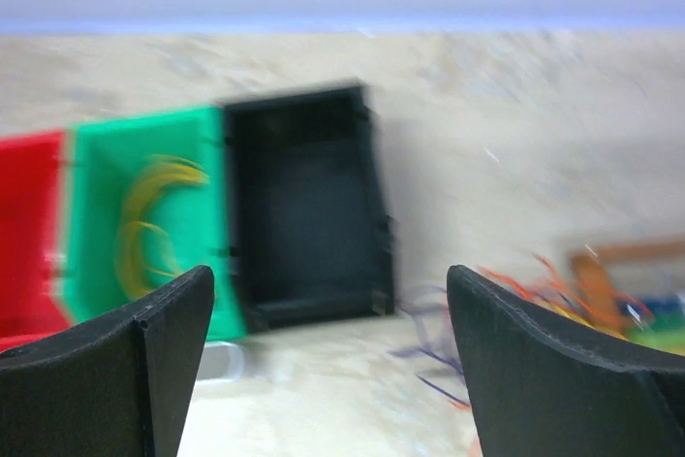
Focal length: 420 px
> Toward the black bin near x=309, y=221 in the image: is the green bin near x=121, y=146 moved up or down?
down
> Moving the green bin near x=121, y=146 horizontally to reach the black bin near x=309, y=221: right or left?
right
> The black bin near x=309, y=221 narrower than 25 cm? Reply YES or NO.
YES
